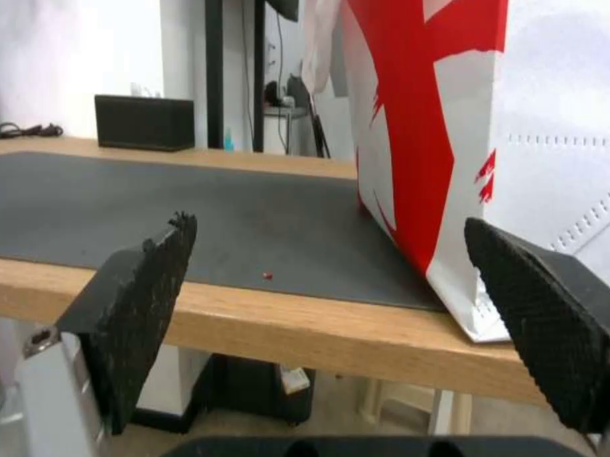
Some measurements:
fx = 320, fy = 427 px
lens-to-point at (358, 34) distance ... 286mm
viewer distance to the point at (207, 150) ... 865mm
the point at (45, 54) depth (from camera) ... 921mm
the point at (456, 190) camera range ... 208mm
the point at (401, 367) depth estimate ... 229mm
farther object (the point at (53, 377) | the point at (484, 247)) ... the point at (484, 247)
